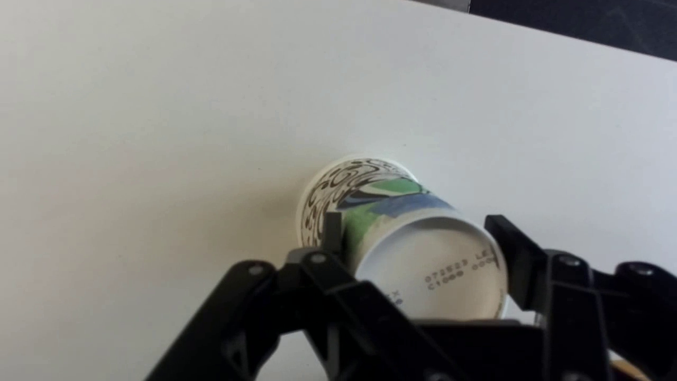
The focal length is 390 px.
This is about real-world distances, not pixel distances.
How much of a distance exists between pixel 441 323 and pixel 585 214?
0.256m

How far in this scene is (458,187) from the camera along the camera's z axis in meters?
0.271

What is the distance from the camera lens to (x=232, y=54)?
9.12 inches

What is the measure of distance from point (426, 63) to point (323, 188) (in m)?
0.109

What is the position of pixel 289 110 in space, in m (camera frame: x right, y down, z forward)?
(-0.033, -0.051, 0.242)

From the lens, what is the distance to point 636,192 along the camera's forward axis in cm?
30.0

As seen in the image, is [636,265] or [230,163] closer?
[636,265]

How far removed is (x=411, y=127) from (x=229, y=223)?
13.4cm

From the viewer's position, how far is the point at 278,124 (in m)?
0.242

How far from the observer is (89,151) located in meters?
0.225

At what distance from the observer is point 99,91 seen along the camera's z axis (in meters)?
0.221

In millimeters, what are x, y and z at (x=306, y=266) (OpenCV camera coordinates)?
(-11, 23, 118)

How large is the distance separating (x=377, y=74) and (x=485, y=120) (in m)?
0.083

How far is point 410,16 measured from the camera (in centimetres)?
24.8

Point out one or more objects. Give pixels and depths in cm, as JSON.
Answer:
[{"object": "white counter", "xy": [131, 105], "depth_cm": 22.5}]

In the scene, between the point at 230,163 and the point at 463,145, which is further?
the point at 463,145

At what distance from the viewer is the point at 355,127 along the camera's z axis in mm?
252

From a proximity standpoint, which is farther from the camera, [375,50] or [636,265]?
[375,50]
